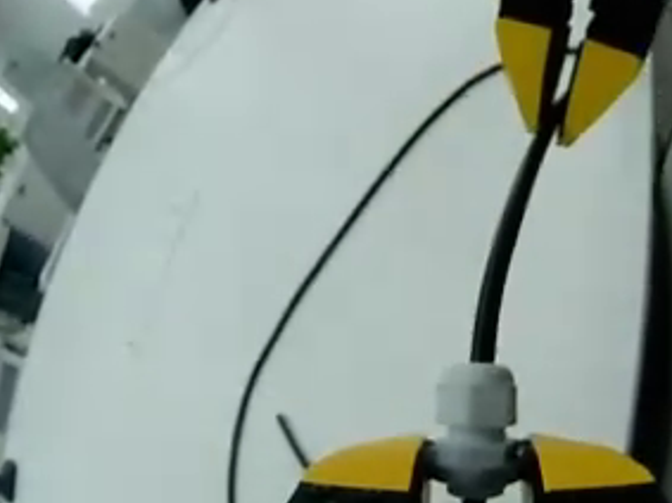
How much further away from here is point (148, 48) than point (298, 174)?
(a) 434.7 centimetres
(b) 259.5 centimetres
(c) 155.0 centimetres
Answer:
b
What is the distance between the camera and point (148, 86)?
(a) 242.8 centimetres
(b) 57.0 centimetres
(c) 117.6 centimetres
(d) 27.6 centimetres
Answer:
c
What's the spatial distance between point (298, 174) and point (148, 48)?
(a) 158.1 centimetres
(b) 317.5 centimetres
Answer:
b
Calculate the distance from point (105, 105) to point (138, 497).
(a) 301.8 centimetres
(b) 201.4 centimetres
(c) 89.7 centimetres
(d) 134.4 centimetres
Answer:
a
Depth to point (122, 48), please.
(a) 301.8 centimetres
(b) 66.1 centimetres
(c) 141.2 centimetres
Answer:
a
